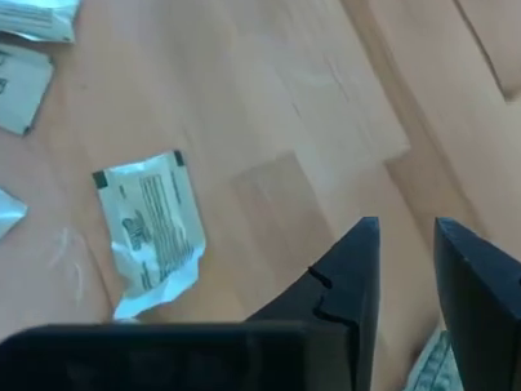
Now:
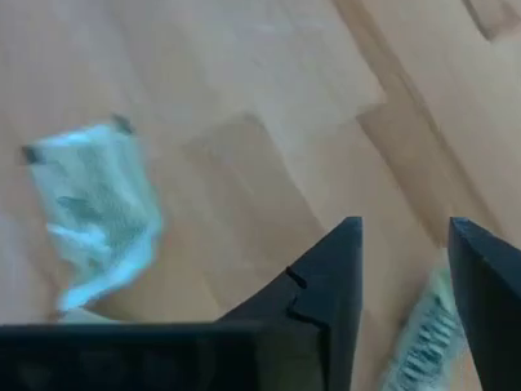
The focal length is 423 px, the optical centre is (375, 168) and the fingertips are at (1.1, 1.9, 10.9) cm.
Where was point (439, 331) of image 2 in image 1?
[445, 366]
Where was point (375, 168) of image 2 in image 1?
[397, 208]
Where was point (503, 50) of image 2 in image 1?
[520, 110]
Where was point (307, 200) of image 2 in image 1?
[334, 233]
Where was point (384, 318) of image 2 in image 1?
[398, 355]
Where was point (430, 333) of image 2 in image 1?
[437, 367]
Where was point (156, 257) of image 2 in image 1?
[199, 278]
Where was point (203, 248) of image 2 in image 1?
[240, 272]
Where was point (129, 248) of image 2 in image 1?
[177, 268]
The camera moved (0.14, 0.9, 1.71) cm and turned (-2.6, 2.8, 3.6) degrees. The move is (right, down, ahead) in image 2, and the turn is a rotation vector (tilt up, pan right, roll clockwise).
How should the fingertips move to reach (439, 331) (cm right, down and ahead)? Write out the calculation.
In image 1: (445, 366)
Lens distortion: small
With the camera's turn undone = (445, 366) rotated by (2.6, -2.8, -3.6) degrees = (434, 338)
Shift in y = 338 - 331 = 7 px, too small to triangulate
Depth by eye ≈ 14.9 cm
Right of the camera = (x - centre x) · depth / focal length = (439 - 375) · 14.9 / 423 = 2.3 cm
Down from the camera = (y - centre y) · depth / focal length = (331 - 168) · 14.9 / 423 = 5.7 cm
Offset = (right, down, depth) - fingertips = (2.3, 5.7, 14.9) - (1.1, 1.9, 10.9) = (1.2, 3.8, 4.0) cm
Would the fingertips close on that exact spot? no
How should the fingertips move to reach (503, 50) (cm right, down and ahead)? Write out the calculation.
In image 1: (520, 110)
Lens distortion: small
With the camera's turn undone = (520, 110) rotated by (2.6, -2.8, -3.6) degrees = (494, 83)
Shift in y = 83 - 50 = 33 px
Pixels from centre = 83 - 168 = -85 px
Depth = (focal length · move down - pixels from centre · move ahead) / shift = (423 · 0.9 - (-85) · 1.71) / 33 = (380.7 - (-145.35)) / 33 = 526.05 / 33 = 15.9 cm
Right of the camera = (x - centre x) · depth / focal length = (503 - 375) · 15.9 / 423 = 4.8 cm
Down from the camera = (y - centre y) · depth / focal length = (50 - 168) · 15.9 / 423 = -4.4 cm
Offset = (right, down, depth) - fingertips = (4.8, -4.4, 15.9) - (1.1, 1.9, 10.9) = (3.7, -6.3, 5.0) cm
Would the fingertips close on that exact spot? no
